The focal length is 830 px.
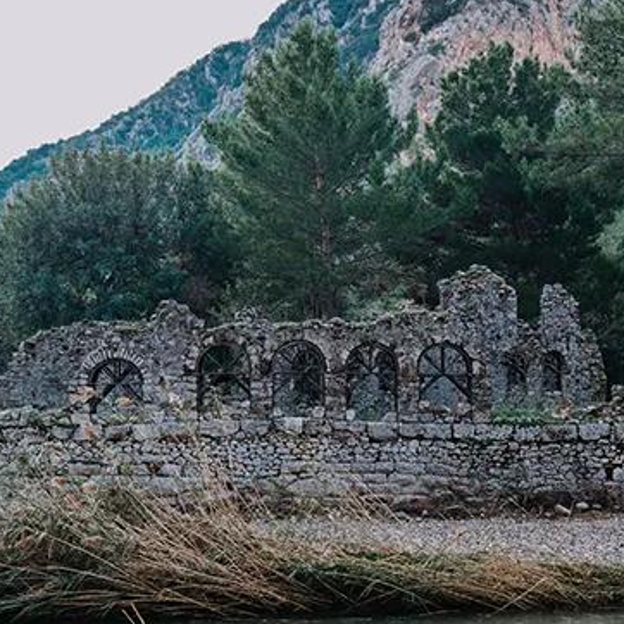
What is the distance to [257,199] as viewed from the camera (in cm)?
2538

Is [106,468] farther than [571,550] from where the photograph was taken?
Yes

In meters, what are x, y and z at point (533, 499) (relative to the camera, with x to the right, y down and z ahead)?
(3.24, 2.74, 12.00)

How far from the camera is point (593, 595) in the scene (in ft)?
20.4

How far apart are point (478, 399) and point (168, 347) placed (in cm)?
792

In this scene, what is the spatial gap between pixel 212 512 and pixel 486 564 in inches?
88.8

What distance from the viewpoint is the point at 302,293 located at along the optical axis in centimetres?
2587

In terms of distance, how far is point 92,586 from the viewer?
6.07 m

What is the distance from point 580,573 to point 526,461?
577 centimetres

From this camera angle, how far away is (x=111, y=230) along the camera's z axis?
96.7 ft

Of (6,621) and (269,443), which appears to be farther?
(269,443)

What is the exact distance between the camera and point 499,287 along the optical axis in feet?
71.6

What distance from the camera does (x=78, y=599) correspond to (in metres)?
5.96

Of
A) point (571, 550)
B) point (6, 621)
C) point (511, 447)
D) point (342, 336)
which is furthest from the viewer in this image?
point (342, 336)

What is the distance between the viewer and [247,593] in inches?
237

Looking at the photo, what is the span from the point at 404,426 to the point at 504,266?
14.1m

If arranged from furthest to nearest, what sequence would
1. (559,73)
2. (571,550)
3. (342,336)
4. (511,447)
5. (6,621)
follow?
(559,73) > (342,336) > (511,447) > (571,550) > (6,621)

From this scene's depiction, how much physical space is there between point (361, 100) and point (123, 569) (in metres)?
22.3

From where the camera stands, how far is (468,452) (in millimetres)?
12356

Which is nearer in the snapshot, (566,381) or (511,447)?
(511,447)

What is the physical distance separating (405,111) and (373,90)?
35994mm

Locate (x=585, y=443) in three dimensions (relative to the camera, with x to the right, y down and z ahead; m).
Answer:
(3.99, 1.93, 12.02)

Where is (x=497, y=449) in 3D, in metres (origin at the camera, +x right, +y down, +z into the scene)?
(2.76, 2.04, 12.28)
